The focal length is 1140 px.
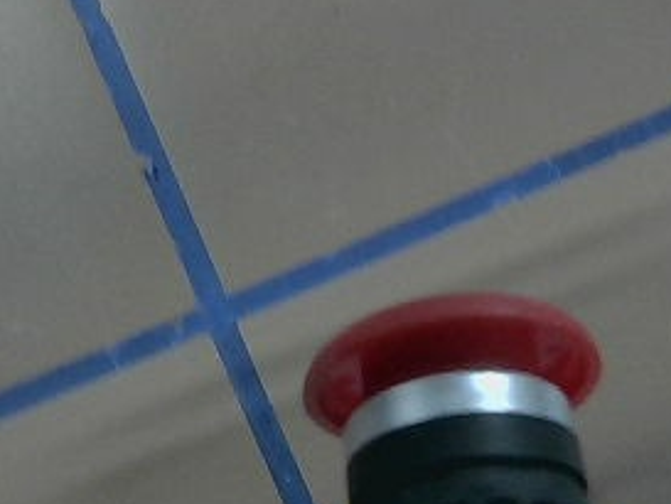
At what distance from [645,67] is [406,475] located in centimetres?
31.7

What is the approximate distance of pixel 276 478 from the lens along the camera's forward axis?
1.349 feet

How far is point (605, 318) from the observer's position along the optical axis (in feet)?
1.389

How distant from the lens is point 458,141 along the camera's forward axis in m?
0.422

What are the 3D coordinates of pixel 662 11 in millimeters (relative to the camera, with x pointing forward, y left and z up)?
(430, -125, 92)

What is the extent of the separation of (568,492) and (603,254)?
0.941 feet

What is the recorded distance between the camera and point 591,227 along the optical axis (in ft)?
1.392

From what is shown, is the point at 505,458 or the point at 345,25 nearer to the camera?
the point at 505,458

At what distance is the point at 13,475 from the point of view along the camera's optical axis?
1.326 ft

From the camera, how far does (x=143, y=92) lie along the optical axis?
0.414 m

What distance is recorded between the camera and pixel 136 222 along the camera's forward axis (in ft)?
1.350

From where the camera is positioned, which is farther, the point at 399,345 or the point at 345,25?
the point at 345,25

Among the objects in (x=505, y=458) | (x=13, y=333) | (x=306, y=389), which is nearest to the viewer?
(x=505, y=458)

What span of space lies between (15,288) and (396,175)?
14.1cm

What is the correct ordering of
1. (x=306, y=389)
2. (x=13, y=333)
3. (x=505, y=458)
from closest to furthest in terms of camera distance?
(x=505, y=458) → (x=306, y=389) → (x=13, y=333)

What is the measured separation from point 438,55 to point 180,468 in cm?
17.6

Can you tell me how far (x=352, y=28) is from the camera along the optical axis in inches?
16.56

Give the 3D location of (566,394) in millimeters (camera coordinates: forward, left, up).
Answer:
(167, -34, -21)

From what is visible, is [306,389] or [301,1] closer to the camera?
[306,389]

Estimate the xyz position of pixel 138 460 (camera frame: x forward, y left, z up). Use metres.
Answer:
(0.408, 0.069, -0.073)

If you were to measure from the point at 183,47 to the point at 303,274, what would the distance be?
9.3 centimetres

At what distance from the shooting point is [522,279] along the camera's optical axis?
1.383ft

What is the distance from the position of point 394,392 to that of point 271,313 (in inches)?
10.22
